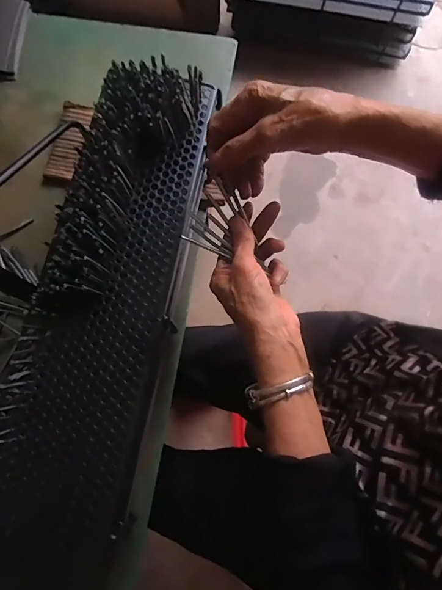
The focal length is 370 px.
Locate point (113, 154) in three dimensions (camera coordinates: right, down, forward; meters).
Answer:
(-0.113, -0.148, 0.388)

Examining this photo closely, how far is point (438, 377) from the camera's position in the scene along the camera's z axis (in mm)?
303

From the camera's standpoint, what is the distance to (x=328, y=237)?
116.2cm

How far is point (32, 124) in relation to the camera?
55.9 cm

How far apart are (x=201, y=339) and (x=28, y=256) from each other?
26.4 centimetres

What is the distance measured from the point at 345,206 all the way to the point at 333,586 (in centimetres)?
109.0

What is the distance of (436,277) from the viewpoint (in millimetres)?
1169

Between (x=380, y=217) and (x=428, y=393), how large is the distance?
3.294 ft

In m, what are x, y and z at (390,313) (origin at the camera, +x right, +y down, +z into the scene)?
(0.510, 0.056, 1.109)

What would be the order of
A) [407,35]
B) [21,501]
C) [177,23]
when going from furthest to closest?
[177,23]
[407,35]
[21,501]

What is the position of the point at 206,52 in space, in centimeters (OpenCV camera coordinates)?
(-2.4, -38.5, 58.5)

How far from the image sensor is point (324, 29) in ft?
3.938

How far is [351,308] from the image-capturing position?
1.100 metres

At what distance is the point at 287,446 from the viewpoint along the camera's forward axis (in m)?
0.296

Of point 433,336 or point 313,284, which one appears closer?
point 433,336

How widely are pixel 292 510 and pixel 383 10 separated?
1350mm

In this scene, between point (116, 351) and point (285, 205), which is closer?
point (116, 351)

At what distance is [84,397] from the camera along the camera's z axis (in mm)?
371

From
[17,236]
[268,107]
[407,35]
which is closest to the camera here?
[268,107]

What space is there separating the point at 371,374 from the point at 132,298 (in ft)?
0.873

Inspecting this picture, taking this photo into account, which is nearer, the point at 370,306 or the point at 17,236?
the point at 17,236

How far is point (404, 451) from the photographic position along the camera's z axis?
0.968ft
